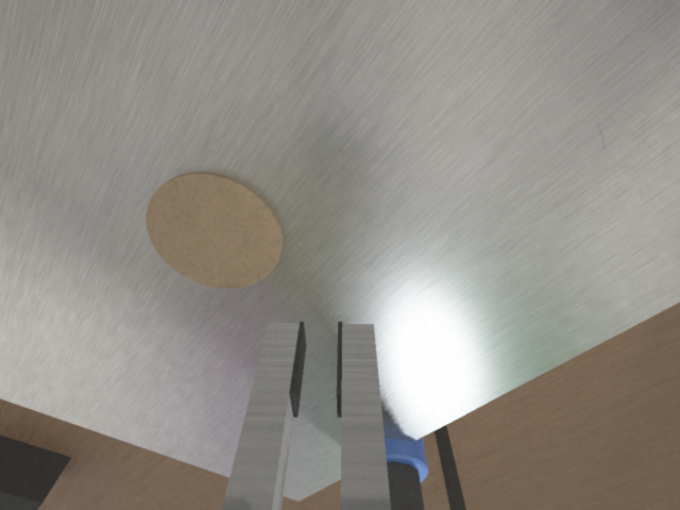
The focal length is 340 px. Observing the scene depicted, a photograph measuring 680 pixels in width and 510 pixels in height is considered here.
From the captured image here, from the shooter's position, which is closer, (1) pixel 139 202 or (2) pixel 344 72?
(2) pixel 344 72

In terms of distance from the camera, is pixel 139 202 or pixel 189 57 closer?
pixel 189 57

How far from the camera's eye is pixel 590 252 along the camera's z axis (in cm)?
24.2

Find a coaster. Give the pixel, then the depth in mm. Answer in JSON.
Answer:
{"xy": [214, 230], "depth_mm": 234}

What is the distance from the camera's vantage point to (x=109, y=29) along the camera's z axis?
0.17 m

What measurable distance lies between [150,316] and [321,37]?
250 mm

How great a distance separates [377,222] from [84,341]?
0.942 ft

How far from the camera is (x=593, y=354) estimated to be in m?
1.44

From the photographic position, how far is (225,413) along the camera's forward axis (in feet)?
1.22

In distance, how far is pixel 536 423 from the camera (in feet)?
5.75

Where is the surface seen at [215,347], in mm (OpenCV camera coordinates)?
(-114, 85, 311)

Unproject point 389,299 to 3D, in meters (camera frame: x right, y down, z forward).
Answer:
(0.039, 0.035, 0.272)

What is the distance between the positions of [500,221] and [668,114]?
0.331 ft

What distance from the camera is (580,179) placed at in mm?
212

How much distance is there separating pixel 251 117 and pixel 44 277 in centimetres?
21.8

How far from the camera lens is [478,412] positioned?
5.608 feet

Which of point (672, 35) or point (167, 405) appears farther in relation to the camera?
point (167, 405)

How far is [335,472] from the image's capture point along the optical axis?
44.5cm
